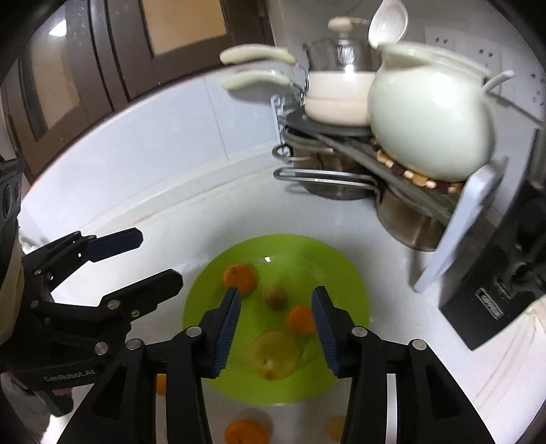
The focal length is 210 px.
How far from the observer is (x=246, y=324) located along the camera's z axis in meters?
0.23

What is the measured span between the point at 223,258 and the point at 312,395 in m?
0.21

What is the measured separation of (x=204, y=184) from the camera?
44.8cm

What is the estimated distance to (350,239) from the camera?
299mm

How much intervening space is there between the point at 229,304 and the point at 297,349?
10.7 centimetres

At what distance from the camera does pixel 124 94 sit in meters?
0.29

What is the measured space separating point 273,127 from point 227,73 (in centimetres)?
16.6

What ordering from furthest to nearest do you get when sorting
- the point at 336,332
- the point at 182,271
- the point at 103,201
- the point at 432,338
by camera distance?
the point at 103,201, the point at 182,271, the point at 432,338, the point at 336,332

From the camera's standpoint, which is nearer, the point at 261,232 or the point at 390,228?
the point at 390,228

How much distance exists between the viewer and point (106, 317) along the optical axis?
0.07m

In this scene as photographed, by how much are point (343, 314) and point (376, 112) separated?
0.19m

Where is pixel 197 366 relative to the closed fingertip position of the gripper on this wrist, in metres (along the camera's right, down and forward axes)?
(-0.030, 0.012, -0.066)

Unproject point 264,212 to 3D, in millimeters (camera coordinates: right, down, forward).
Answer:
(-19, -38, 371)

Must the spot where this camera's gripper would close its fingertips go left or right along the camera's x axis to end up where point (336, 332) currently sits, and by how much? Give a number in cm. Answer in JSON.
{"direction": "right", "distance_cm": 2.4}

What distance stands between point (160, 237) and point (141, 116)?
25.2 centimetres

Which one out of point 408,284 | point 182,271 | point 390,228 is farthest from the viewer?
point 182,271

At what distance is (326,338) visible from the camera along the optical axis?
0.271 ft

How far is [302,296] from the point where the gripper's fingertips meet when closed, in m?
0.12

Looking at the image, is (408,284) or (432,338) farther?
(408,284)

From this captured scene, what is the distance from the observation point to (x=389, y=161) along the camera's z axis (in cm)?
19.4

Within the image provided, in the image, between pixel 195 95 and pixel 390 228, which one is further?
pixel 195 95

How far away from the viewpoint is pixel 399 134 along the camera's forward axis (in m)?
0.15

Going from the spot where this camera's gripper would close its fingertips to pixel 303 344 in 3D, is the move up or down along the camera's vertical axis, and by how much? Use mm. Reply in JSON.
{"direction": "down", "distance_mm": 81}

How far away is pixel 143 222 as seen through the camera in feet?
1.38

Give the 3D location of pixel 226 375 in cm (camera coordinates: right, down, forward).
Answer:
(-5.1, 14.7, 18.0)

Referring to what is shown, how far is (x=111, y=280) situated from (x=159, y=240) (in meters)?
0.14

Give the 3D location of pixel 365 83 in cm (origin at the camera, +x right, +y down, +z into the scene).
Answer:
(12.5, -20.9, 21.6)
